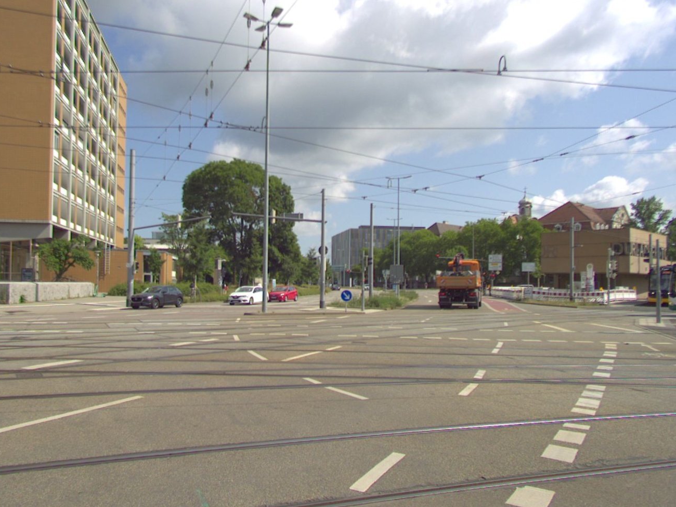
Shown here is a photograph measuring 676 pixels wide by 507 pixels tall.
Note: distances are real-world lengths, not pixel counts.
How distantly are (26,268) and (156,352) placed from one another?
53.1 metres

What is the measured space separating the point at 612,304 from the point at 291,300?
26088 millimetres

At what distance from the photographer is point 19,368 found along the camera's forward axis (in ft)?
30.1

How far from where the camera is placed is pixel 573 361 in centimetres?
1240

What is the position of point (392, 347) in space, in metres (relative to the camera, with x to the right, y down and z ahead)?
(1.43, 2.47, 14.31)

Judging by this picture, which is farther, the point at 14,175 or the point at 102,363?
the point at 14,175

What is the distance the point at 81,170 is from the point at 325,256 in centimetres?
4940

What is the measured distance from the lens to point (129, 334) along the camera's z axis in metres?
16.2

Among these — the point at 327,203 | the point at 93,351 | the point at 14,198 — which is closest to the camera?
the point at 93,351

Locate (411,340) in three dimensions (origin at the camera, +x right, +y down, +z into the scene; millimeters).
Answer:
(2152, 2565, 16021)

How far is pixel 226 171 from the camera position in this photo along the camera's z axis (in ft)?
246

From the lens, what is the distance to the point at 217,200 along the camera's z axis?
7550cm

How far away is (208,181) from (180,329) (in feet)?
198

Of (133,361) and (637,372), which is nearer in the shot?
(133,361)

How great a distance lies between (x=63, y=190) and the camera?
5881cm

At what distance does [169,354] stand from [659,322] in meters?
22.2

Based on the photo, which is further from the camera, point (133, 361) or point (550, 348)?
point (550, 348)

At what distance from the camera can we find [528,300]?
47727 millimetres

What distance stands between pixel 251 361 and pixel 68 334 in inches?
333

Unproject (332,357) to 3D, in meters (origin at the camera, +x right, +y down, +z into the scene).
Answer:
(-0.17, 2.33, 11.96)

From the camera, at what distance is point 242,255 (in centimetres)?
7327

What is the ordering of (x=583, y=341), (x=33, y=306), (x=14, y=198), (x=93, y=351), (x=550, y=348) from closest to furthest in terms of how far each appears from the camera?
1. (x=93, y=351)
2. (x=550, y=348)
3. (x=583, y=341)
4. (x=33, y=306)
5. (x=14, y=198)

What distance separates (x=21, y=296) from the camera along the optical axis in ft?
109
